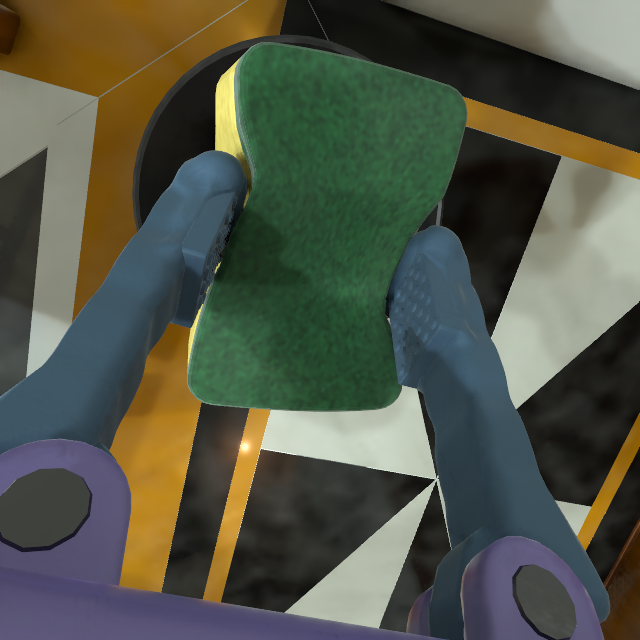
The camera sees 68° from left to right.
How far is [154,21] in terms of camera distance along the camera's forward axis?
387mm

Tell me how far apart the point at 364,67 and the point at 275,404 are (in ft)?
0.303

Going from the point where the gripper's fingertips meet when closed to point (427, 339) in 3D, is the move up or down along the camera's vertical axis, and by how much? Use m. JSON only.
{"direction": "down", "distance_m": 0.027}

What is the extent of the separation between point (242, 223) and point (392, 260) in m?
0.042

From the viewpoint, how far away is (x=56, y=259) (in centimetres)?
43.8

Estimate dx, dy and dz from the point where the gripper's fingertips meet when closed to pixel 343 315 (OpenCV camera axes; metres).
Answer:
(0.006, 0.022, 0.000)

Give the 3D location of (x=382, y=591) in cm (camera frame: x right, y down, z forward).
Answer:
(7.9, 34.2, 59.9)

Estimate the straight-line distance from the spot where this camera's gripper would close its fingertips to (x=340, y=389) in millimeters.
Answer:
44

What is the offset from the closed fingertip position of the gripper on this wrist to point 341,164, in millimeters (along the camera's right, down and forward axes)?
(5, -18, -10)

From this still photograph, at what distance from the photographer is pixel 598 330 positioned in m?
0.512

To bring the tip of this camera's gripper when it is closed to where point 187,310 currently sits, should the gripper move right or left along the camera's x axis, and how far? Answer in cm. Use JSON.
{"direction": "left", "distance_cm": 2.9}

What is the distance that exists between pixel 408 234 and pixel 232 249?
48 mm

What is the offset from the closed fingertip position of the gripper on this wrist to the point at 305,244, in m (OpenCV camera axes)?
(-0.004, 0.003, -0.007)

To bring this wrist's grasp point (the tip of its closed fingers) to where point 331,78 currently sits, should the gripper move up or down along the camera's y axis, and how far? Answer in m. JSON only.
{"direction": "up", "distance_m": 0.037}

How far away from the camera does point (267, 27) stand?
395 mm

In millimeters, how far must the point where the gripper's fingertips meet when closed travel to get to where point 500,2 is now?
320

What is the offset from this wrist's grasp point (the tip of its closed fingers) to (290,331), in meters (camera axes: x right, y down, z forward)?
(-0.008, 0.026, -0.002)

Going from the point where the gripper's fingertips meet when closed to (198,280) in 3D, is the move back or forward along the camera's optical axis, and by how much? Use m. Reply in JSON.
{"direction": "back", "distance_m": 0.035}

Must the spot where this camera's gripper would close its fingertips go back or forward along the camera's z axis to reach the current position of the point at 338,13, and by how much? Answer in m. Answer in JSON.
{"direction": "forward", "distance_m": 0.263}

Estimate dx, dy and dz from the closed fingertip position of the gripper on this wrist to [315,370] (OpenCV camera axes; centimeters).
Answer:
(-0.1, 3.7, 0.3)
